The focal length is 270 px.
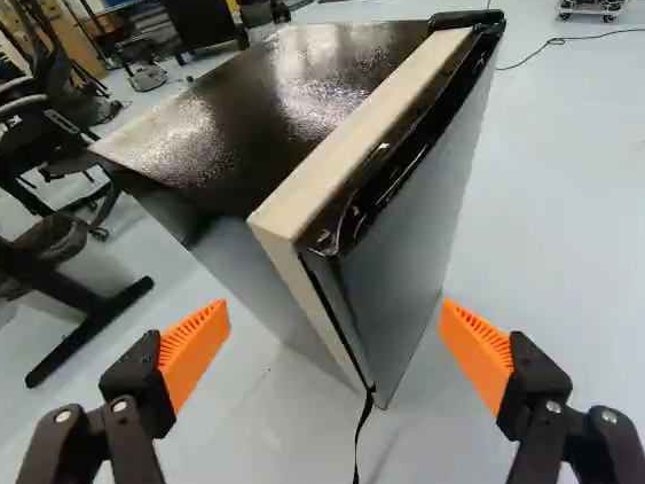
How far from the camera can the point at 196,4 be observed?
10.487 ft

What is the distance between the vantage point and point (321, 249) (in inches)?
7.73

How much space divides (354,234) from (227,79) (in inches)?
15.36

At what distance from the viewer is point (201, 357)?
14.8 cm

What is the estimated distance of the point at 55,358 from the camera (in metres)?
1.105

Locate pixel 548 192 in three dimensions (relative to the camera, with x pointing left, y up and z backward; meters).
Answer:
(-0.981, 0.217, -1.130)

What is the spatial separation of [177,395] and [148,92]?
13.064ft

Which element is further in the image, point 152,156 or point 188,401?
point 188,401

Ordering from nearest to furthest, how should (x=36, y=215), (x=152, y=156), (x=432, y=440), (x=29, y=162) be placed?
(x=152, y=156) < (x=432, y=440) < (x=29, y=162) < (x=36, y=215)

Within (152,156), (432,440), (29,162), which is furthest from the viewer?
(29,162)

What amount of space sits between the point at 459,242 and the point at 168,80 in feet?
12.385

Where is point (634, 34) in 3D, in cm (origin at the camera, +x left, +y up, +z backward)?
(-233.2, 155.5, -182.3)

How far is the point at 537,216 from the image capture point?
106.5 centimetres

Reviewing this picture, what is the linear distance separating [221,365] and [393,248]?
3.014 feet

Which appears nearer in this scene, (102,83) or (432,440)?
(432,440)

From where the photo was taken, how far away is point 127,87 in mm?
3456

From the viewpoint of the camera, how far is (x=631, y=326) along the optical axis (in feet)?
2.473

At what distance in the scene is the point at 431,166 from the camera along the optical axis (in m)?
0.284

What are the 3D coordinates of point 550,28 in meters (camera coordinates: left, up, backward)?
(-1.899, 1.783, -2.135)

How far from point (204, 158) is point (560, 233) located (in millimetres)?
1254

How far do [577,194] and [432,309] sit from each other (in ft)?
2.820

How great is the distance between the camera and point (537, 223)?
1.045 meters

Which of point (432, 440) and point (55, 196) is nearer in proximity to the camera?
point (432, 440)
